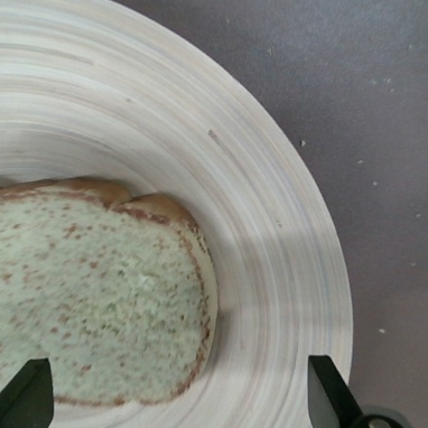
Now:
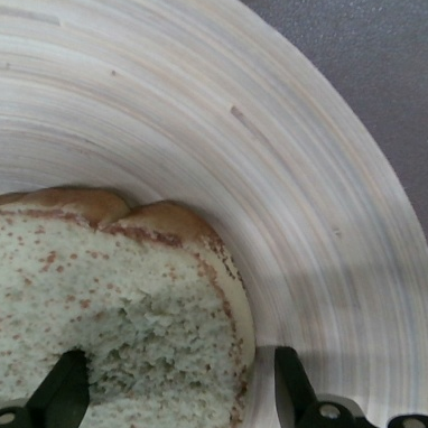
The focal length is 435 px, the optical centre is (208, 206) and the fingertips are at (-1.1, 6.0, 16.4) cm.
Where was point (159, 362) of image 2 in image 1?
[145, 313]
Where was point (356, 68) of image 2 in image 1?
[307, 105]
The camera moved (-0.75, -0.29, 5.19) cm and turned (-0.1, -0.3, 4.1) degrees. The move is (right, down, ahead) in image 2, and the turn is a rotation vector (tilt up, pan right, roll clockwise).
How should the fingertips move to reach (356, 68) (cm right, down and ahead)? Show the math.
In image 1: (307, 105)
Lens distortion: small
Corrected for the turn = (307, 105) rotated by (0.1, 0.3, -4.1) degrees = (302, 97)
Shift in x = 302 - 356 = -54 px
Pixels from centre = 302 - 208 = 94 px
Depth = (focal length * move right - pixels from centre * move ahead) / shift = (435 * (-0.75) - 94 * 5.19) / (-54) = (-326.25 - 487.86) / (-54) = -814.11 / (-54) = 15.1 cm
Right of the camera = (x - centre x) * depth / focal length = (356 - 208) * 15.1 / 435 = 5.1 cm
Down from the camera = (y - centre y) * depth / focal length = (68 - 206) * 15.1 / 435 = -4.8 cm
From the fingertips = (right, down, depth) - fingertips = (5.1, -4.8, 15.1) - (-1.1, 6.0, 16.4) = (6.2, -10.8, -1.3) cm
Between the fingers? no
